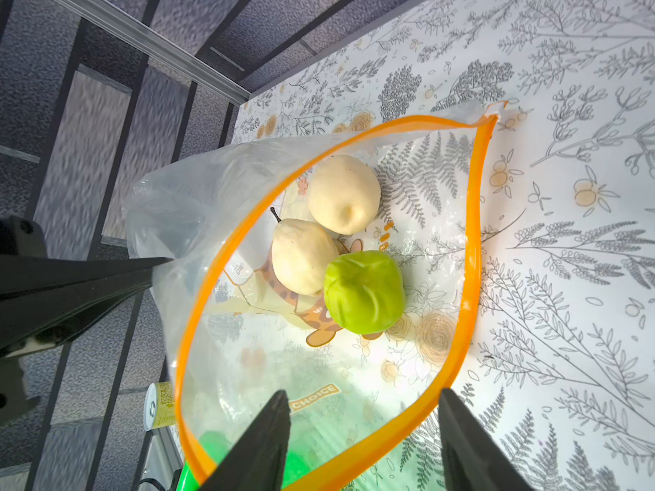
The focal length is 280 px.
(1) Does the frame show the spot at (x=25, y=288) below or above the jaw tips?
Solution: above
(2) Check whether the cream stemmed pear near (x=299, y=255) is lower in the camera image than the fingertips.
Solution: no
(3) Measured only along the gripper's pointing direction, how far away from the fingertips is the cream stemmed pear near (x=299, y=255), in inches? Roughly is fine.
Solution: 7 in
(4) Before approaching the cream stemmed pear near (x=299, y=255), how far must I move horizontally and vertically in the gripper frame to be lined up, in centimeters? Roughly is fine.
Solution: 6 cm left; 4 cm down
